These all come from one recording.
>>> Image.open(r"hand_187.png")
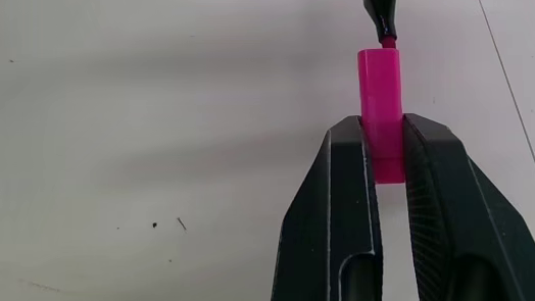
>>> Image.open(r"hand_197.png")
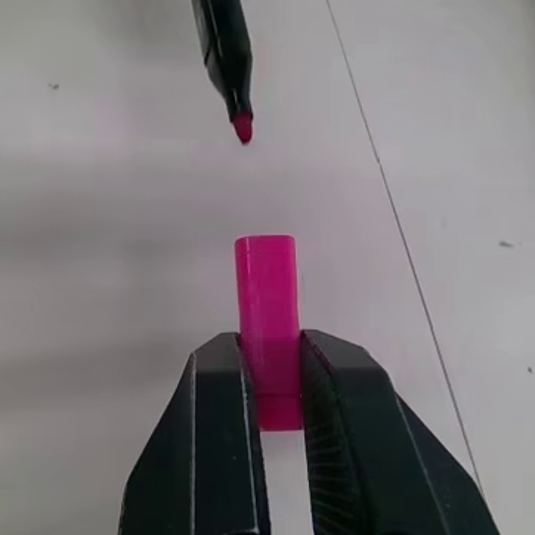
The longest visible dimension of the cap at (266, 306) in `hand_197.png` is 3.3 centimetres.
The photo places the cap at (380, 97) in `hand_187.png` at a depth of 9.8 centimetres.
